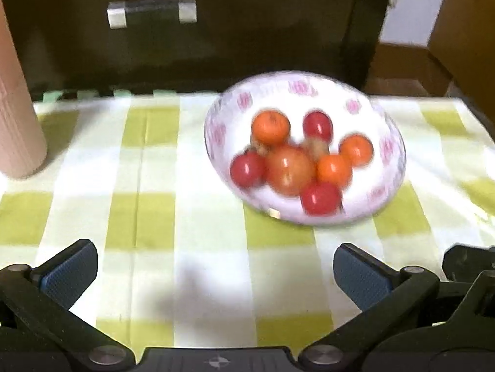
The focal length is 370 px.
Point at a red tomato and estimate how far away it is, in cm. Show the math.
Pixel: (321, 198)
Endpoints: (320, 181), (320, 215)
Span in pixels = 215 - 181 = 34 px
True span: about 2.6 cm
Distance from the camera = focal length * true span / span in pixels = 370 * 2.6 / 34 = 28.3 cm
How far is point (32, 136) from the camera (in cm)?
30.4
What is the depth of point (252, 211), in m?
0.308
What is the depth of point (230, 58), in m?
0.420
